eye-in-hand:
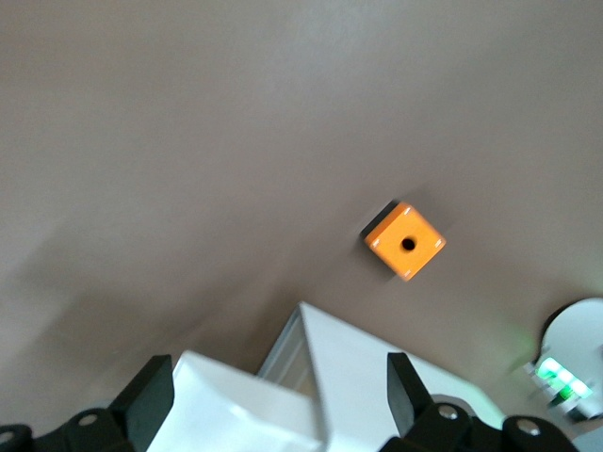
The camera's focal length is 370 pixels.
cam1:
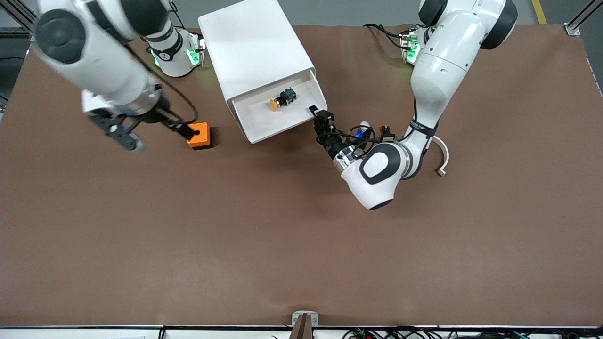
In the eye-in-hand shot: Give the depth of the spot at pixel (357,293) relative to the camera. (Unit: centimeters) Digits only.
56.9
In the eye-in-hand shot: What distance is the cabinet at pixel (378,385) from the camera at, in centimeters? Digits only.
42.0
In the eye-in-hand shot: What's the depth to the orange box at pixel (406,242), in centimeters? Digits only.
49.7
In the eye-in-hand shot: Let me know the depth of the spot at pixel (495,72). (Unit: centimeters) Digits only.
50.4
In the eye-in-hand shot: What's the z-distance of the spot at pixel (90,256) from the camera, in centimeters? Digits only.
52.3
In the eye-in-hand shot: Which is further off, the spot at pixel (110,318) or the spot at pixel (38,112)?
spot at pixel (110,318)
